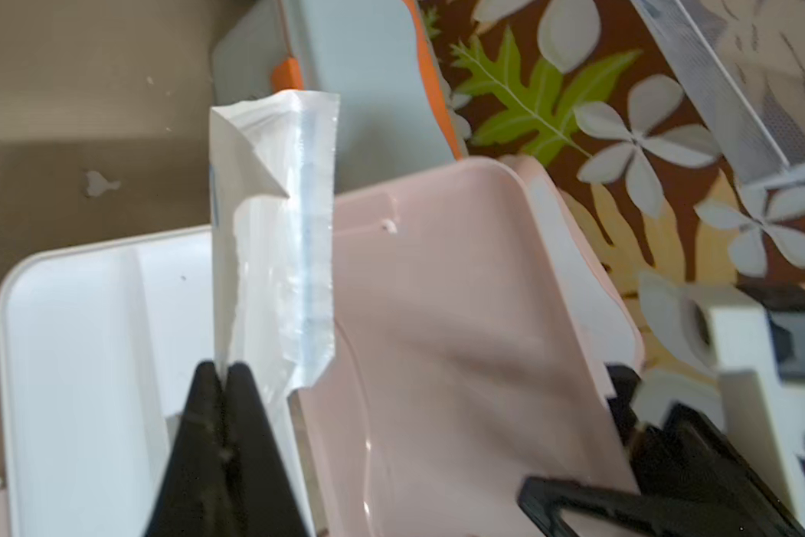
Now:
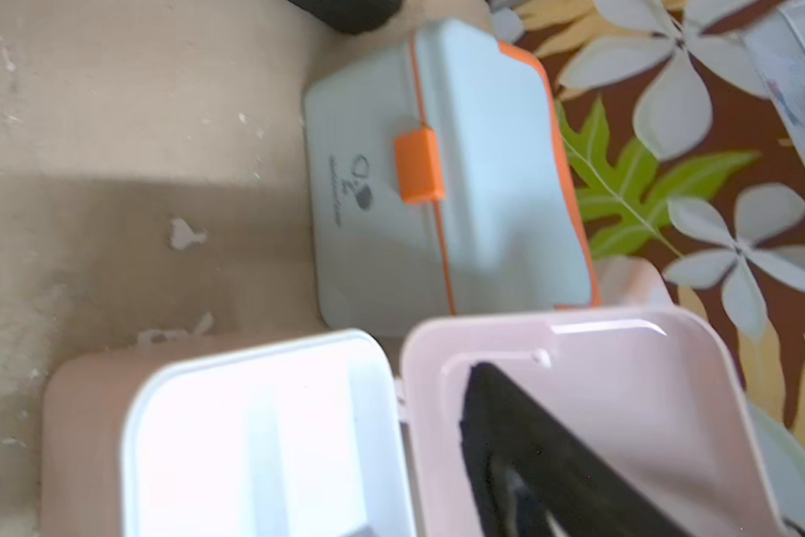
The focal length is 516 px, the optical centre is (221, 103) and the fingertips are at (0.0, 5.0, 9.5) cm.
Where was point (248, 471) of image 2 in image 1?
[119, 335]
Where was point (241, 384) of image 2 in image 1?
[111, 270]
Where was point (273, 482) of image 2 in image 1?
[142, 340]
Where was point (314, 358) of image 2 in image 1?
[176, 246]
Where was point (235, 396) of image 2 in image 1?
[107, 280]
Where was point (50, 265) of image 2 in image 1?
out of view
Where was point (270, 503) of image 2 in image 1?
[140, 355]
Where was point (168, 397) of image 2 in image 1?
[34, 276]
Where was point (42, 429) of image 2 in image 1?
out of view
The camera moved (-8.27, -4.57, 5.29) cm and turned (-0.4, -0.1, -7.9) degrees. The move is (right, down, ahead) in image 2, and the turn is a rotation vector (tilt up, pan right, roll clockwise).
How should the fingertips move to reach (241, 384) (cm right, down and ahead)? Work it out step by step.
In image 1: (111, 270)
Lens distortion: small
Without the rotation = (111, 270) rotated by (0.4, 0.1, 7.9) degrees = (91, 249)
Shift in x = 91 - 241 = -150 px
Pixels from centre = 91 - 221 = -130 px
Depth = (focal length * move right - pixels from centre * move ahead) / shift = (516 * (-8.27) - (-130) * 5.29) / (-150) = (-4267.32 - (-687.7)) / (-150) = -3579.62 / (-150) = 23.9 cm
Right of the camera: about 0.9 cm
Down from the camera: about 12.2 cm
Offset = (right, down, depth) - fingertips = (0.9, 12.2, 23.9) - (0.0, 5.0, 9.5) = (0.9, 7.2, 14.4) cm
Between the fingers? no
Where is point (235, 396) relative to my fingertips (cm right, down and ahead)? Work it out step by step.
In image 1: (107, 280)
Lens distortion: small
Without the rotation = (107, 280) rotated by (0.4, 0.1, 7.9) degrees = (85, 259)
Shift in x = 85 - 235 = -150 px
Pixels from centre = 85 - 221 = -136 px
Depth = (focal length * move right - pixels from centre * move ahead) / shift = (516 * (-8.27) - (-136) * 5.29) / (-150) = (-4267.32 - (-719.44)) / (-150) = -3547.88 / (-150) = 23.7 cm
Right of the camera: about 0.6 cm
Down from the camera: about 12.6 cm
Offset = (right, down, depth) - fingertips = (0.6, 12.6, 23.7) - (0.0, 5.0, 9.5) = (0.6, 7.6, 14.2) cm
Between the fingers? no
